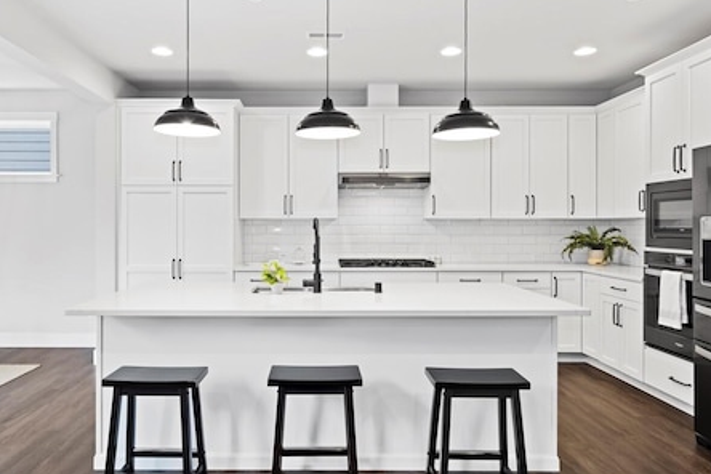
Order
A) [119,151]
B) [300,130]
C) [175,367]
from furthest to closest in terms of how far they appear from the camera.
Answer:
[119,151] → [300,130] → [175,367]

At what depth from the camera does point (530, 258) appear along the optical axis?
20.0 feet

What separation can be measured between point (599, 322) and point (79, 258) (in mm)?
5059

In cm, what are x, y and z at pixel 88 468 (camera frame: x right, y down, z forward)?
(-141, 122, 297)

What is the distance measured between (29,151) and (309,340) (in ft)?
15.0

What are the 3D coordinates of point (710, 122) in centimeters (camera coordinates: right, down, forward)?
(217, -70, 375)

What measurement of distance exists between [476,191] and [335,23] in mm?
2373

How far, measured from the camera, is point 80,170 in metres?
5.90

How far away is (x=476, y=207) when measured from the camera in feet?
18.9

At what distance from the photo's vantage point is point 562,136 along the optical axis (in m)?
5.76

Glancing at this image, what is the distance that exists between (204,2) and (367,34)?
122cm

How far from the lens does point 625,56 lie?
16.5 ft

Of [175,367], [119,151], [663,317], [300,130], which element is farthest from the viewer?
[119,151]

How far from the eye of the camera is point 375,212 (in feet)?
19.7

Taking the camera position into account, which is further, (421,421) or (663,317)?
(663,317)

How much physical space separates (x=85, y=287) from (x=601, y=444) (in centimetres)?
494

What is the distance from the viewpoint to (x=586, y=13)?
4.03 m

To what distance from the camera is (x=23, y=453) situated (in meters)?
3.15

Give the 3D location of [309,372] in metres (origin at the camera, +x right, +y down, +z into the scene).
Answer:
(-0.21, 0.62, 2.68)

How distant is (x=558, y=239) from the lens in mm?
6106

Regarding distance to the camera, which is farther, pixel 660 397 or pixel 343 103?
pixel 343 103

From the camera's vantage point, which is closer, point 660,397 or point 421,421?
point 421,421

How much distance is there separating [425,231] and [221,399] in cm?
349
